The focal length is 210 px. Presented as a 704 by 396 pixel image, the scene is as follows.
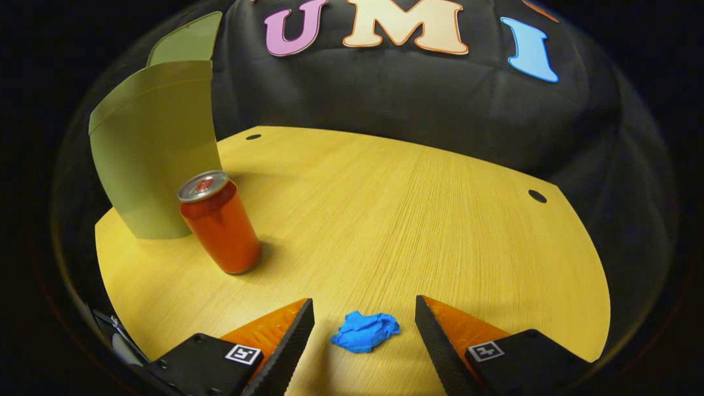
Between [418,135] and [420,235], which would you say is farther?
[418,135]

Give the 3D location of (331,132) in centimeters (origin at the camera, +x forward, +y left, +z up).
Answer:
(64.0, 6.3, 23.3)

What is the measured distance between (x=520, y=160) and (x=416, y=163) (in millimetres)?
346

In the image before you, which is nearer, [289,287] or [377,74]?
[289,287]

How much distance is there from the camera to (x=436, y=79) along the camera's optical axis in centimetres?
45.3

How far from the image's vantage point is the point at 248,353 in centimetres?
5.7

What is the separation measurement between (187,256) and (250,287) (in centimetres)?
11.7

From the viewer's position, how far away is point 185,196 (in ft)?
0.45

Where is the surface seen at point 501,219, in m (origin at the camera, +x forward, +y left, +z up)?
(0.273, -0.232, -0.029)

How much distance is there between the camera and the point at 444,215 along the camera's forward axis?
11.00 inches

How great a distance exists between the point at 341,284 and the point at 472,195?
0.931 ft

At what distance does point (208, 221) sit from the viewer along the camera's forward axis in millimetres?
145

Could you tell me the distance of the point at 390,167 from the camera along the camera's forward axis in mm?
415

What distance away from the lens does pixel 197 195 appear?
0.14 m

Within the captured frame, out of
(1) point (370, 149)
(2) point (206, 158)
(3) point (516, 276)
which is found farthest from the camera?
(1) point (370, 149)

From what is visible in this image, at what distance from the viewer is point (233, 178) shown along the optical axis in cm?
38.2

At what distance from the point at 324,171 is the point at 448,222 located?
243 millimetres

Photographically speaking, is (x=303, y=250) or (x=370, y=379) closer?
(x=370, y=379)

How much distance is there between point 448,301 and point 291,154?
1.495ft

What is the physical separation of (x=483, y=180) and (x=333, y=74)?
53.0cm

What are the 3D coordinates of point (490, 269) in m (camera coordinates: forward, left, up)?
(0.192, -0.158, -0.085)

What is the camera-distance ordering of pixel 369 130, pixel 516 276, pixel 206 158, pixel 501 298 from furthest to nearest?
pixel 369 130
pixel 206 158
pixel 516 276
pixel 501 298

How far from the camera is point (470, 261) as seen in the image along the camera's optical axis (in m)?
0.20
